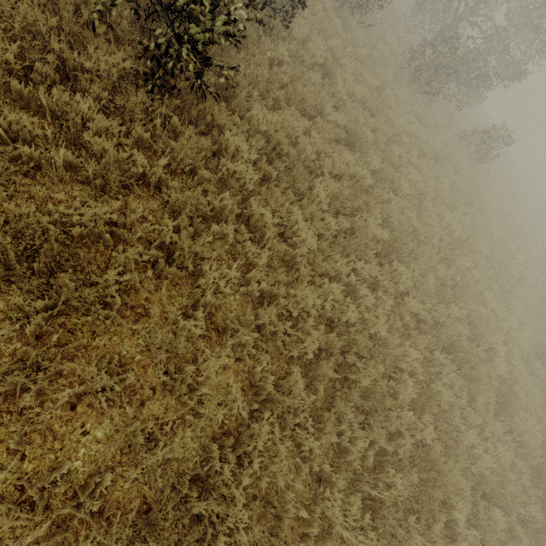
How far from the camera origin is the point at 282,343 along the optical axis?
435 centimetres

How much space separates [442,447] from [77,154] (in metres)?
7.62

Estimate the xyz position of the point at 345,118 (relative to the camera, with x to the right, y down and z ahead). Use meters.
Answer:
(2.13, -4.52, 7.98)

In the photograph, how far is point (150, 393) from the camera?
3.13 metres

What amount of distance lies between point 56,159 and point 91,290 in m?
1.58

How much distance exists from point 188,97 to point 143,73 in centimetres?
73

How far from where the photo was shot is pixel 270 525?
11.0ft

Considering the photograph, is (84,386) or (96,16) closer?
(84,386)

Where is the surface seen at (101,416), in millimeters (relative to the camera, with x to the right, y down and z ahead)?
(-1770, 1480, 2811)

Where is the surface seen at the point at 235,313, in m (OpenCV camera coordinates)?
(-0.57, 0.61, 4.12)

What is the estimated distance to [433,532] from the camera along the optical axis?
4.10 meters

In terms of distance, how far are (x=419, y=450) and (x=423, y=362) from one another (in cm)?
197

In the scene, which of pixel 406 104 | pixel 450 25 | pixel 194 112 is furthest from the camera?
pixel 450 25

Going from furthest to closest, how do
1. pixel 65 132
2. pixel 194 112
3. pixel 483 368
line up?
pixel 483 368 → pixel 194 112 → pixel 65 132

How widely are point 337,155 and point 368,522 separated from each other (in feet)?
22.4

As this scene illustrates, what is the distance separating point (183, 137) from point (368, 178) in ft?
15.7

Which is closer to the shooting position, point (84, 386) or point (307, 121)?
point (84, 386)

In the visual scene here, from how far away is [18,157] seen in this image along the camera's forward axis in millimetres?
3170

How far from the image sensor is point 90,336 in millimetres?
3004

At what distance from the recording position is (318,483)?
3912 mm

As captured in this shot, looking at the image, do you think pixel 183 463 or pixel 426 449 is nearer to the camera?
pixel 183 463

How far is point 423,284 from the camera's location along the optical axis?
7160mm

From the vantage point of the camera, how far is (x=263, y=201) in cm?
460
